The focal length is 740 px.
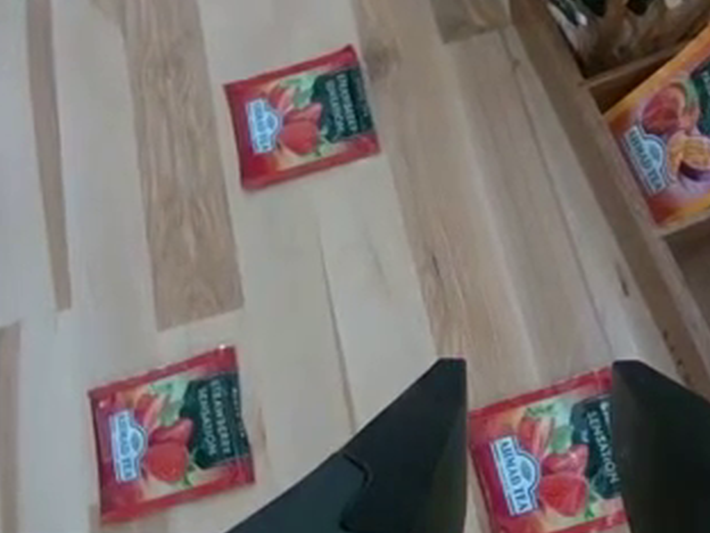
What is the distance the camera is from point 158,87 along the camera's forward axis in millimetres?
435

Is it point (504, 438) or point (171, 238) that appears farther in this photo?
point (171, 238)

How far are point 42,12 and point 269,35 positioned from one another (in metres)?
0.148

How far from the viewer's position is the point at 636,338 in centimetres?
32.4

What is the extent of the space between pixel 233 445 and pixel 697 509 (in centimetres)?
30.3

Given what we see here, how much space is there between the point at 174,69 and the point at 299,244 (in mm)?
136

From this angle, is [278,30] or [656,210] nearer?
[656,210]

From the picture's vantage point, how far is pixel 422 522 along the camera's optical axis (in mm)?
66

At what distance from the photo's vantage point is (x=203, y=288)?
0.387m

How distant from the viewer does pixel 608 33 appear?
0.327 metres

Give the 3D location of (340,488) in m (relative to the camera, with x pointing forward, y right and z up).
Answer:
(0.068, -0.001, -0.020)

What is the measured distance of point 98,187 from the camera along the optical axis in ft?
1.387

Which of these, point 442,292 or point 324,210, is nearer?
point 442,292

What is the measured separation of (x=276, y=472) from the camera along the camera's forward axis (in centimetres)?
34.8

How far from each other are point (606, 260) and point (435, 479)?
290 mm

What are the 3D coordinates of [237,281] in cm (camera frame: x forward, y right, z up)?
(38.4, -5.7, -0.7)

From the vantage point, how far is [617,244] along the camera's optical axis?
33.8cm

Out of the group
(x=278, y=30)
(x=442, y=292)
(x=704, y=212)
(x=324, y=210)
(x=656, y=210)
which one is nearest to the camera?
(x=704, y=212)

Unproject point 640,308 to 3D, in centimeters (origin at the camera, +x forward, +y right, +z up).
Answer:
(32.8, 13.3, -2.0)

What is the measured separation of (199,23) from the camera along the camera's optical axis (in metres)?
0.442

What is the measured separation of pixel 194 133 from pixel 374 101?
10.0cm

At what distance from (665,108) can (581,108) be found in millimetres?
37

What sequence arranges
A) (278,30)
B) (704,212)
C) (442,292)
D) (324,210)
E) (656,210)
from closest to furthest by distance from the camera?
(704,212), (656,210), (442,292), (324,210), (278,30)
